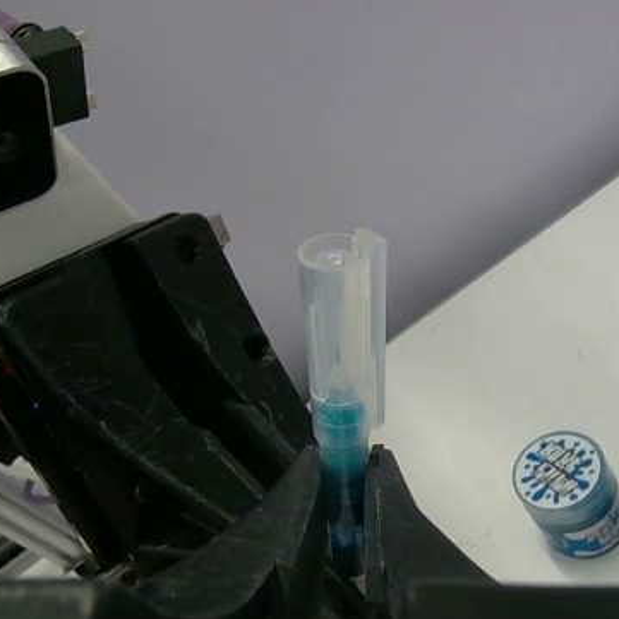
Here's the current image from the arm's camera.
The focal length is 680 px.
The gripper tips — how far from the blue pen at x=342, y=263? Tell me briefly.
Answer: Around 6.1 cm to the blue pen at x=342, y=263.
